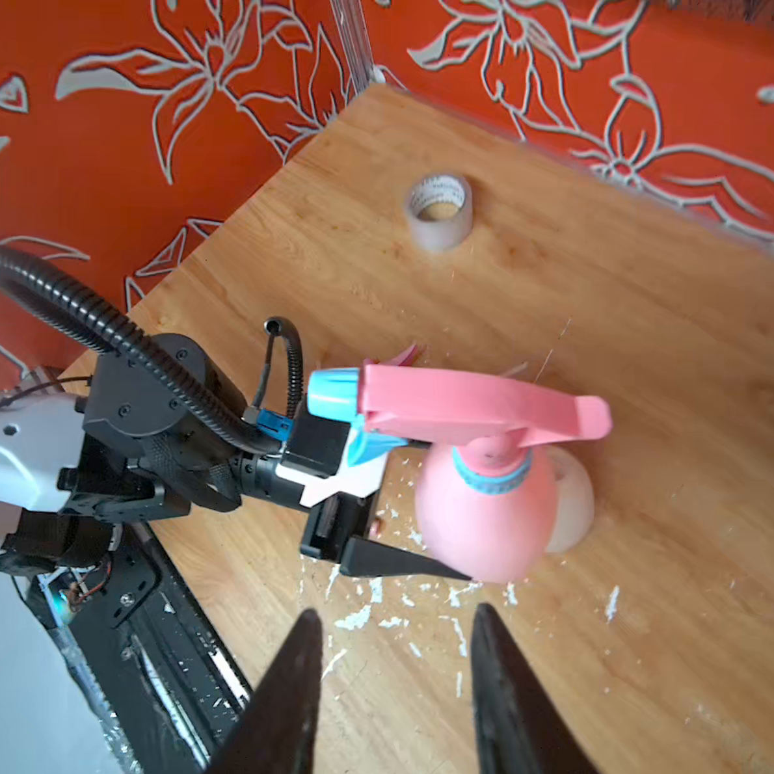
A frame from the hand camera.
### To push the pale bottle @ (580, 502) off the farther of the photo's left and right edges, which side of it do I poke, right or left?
right

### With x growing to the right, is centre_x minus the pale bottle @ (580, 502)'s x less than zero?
yes

